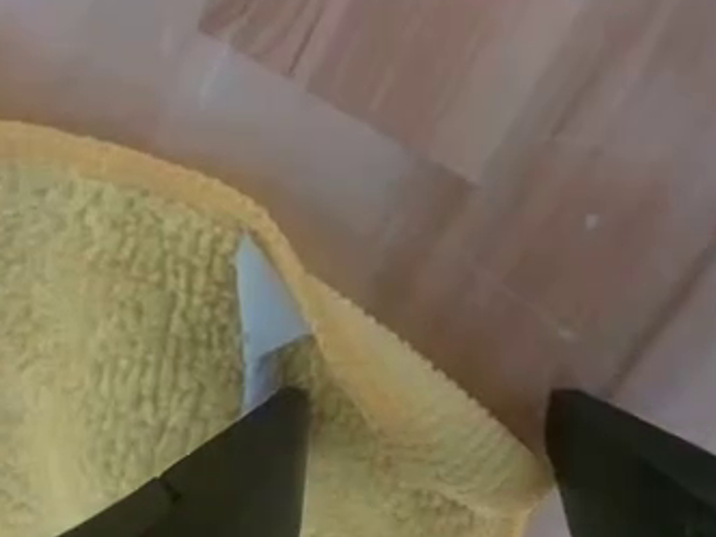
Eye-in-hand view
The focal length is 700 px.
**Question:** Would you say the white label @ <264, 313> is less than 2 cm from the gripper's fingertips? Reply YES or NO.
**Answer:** NO

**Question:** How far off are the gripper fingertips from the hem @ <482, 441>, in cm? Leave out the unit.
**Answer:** 1.1

